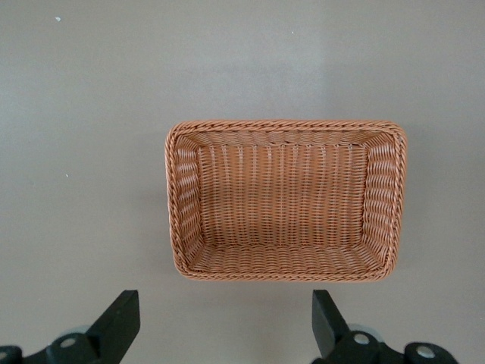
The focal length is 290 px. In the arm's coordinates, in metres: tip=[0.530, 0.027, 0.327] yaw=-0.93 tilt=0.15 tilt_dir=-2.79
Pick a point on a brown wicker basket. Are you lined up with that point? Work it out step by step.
Brown wicker basket: pixel (288, 124)
Spot straight below the gripper: (246, 178)
Gap right in the image ≈ 0.062 m
Gap up in the image ≈ 0.086 m
Image right, in the arm's axes = (cos(yaw), sin(yaw)) = (cos(-0.93), sin(-0.93)) = (0.598, -0.802)
Image up, in the arm's axes = (-sin(yaw), cos(yaw)) = (0.802, 0.598)
Move = gap right * image right + gap up * image up = 0.062 * (0.598, -0.802) + 0.086 * (0.802, 0.598) = (0.106, 0.002) m
Target = tip + move = (0.530, 0.027) + (0.106, 0.002) = (0.636, 0.029) m
Distance to move = sqrt(0.106^2 + 0.002^2) = 0.106 m
Lined up (within 0.02 m)? 0.106 >= 0.02, so no
